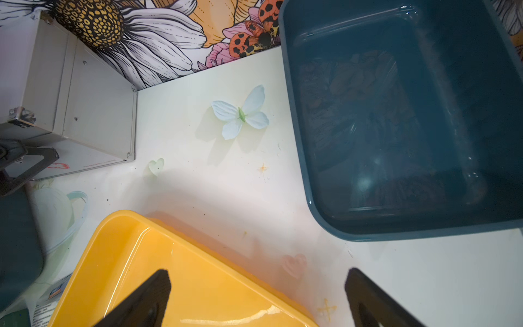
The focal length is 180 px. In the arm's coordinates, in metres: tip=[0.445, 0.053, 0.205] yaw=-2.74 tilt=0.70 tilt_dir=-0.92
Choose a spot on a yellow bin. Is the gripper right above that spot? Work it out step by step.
Yellow bin: at (215, 296)
Where the gripper would land: (282, 234)
Error right in the picture ≈ -0.103 m
Error up in the picture ≈ -0.088 m
Picture right, in the arm's axes = (cos(yaw), sin(yaw)) = (cos(-2.74), sin(-2.74)) = (-0.920, -0.391)
Picture up, in the arm's axes = (-sin(yaw), cos(yaw)) = (0.391, -0.920)
Move = error right · picture right + error up · picture up = -0.103 · (-0.920, -0.391) + (-0.088) · (0.391, -0.920) = (0.060, 0.121) m
Target = tip + move = (0.445, 0.053) + (0.060, 0.121) = (0.505, 0.174) m
Length of the move = √(0.060² + 0.121²) = 0.135 m
Lined up (within 0.02 m)? 0.135 ≥ 0.02, so no
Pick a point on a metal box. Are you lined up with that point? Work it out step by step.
Metal box: at (68, 100)
Where the gripper would land: (282, 234)
Error right in the picture ≈ -0.287 m
Error up in the picture ≈ 0.171 m
Picture right, in the arm's axes = (cos(yaw), sin(yaw)) = (cos(-2.74), sin(-2.74)) = (-0.920, -0.391)
Picture up, in the arm's axes = (-sin(yaw), cos(yaw)) = (0.391, -0.920)
Move = error right · picture right + error up · picture up = -0.287 · (-0.920, -0.391) + 0.171 · (0.391, -0.920) = (0.331, -0.045) m
Target = tip + move = (0.445, 0.053) + (0.331, -0.045) = (0.776, 0.008) m
Length of the move = √(0.331² + (-0.045)²) = 0.334 m
Lined up (within 0.02 m)? 0.334 ≥ 0.02, so no
